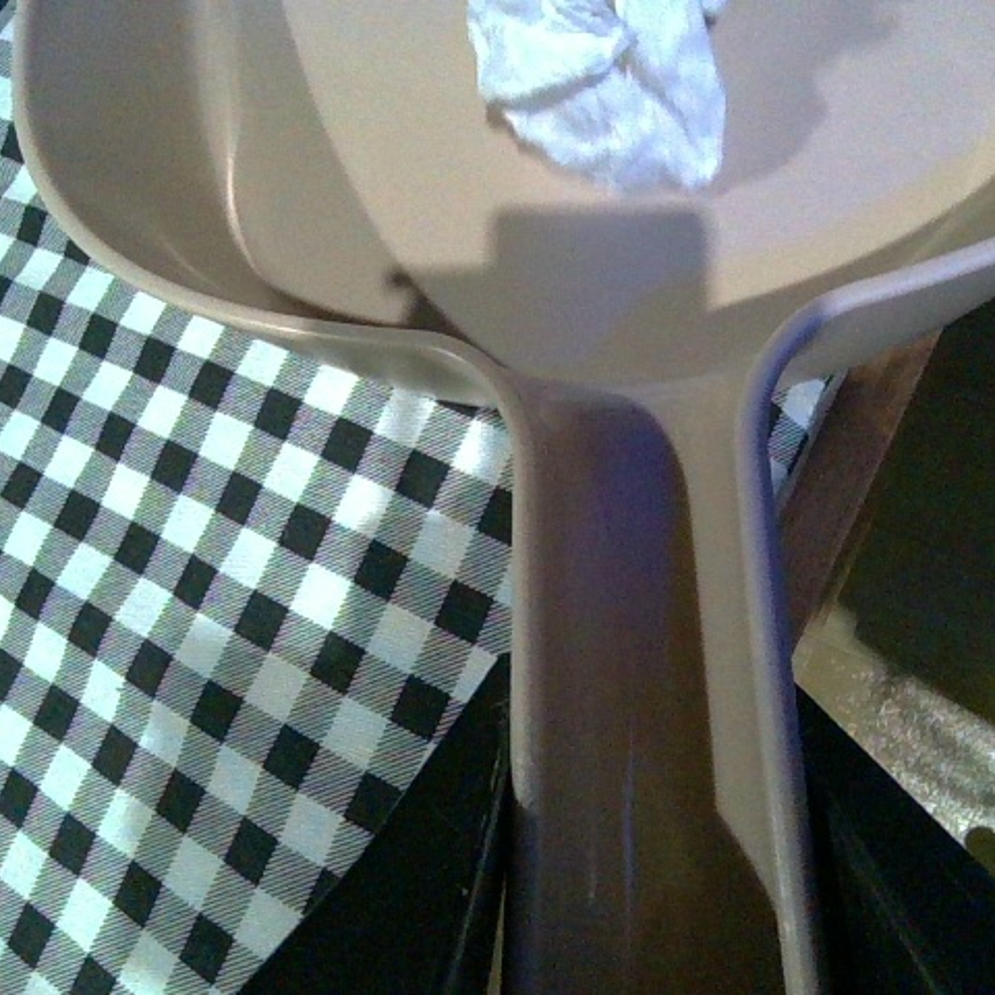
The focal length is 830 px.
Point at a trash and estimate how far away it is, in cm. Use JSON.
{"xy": [604, 86], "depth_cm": 17.3}
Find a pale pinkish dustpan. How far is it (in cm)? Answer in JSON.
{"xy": [214, 187], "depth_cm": 19.0}
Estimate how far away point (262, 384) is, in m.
0.201
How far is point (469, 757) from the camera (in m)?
0.082
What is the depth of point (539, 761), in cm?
8.1
